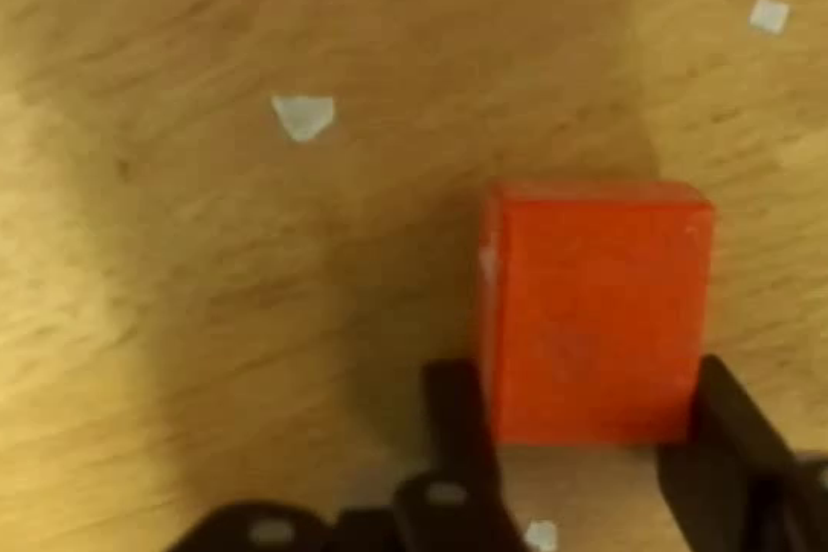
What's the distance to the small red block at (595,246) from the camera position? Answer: Roughly 5.6 inches from the viewpoint.
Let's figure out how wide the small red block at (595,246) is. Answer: About 1.1 inches, judging by the image.
